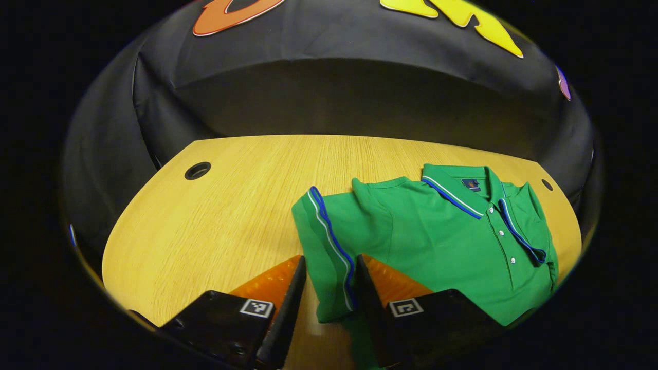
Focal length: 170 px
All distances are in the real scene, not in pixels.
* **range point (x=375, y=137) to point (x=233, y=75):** 28.2 cm
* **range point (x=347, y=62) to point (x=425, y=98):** 14.1 cm
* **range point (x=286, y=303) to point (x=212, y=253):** 12.4 cm
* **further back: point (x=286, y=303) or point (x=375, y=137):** point (x=375, y=137)
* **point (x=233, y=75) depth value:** 17.0 cm
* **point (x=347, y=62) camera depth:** 16.4 cm
